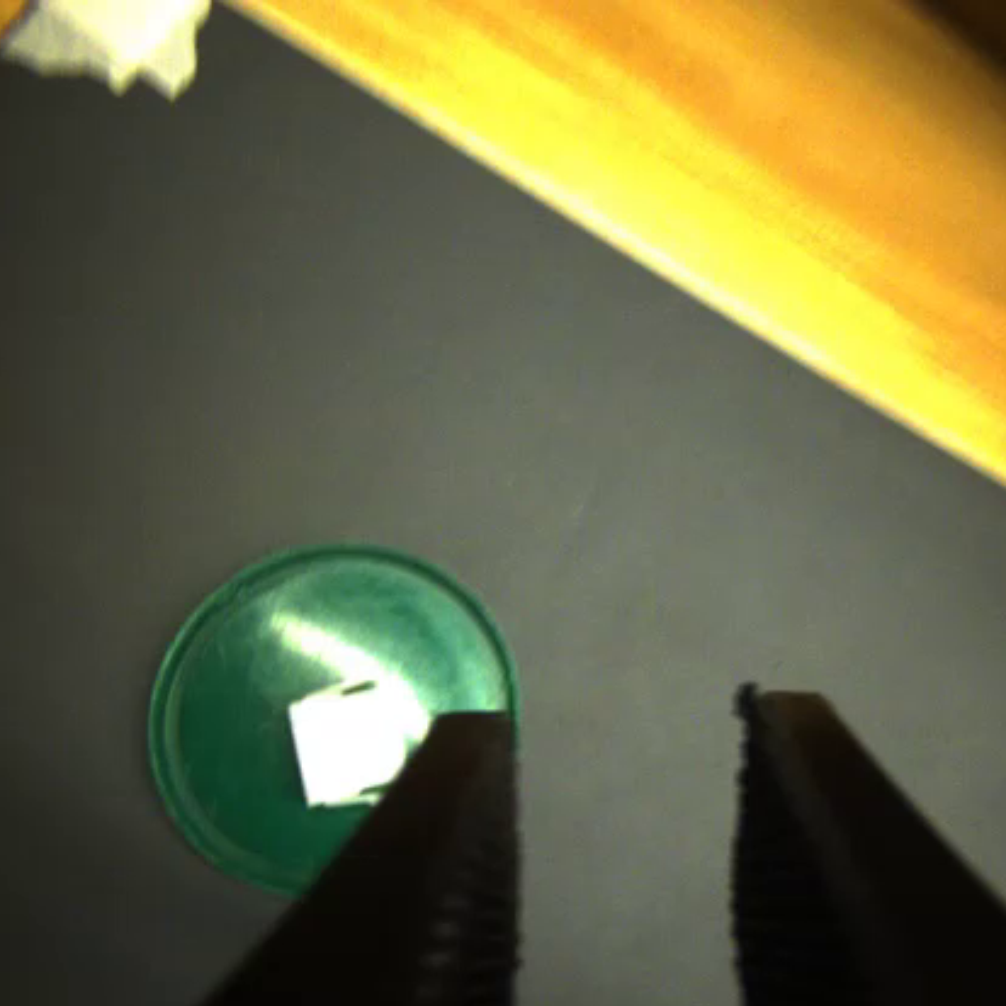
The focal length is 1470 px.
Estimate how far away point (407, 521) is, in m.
0.286
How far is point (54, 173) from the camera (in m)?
0.279
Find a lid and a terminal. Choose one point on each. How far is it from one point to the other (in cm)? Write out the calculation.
Lid: at (236, 681), depth ≈ 27.5 cm
Terminal: at (338, 747), depth ≈ 27.6 cm
Offset across the image ≈ 2.2 cm
Depth offset = 27.6 - 27.5 = 0.1 cm
Straight-line distance = √(offset across the image² + depth offset²) = √(2.2² + 0.1²) = 2.2 cm
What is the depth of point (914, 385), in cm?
31.2
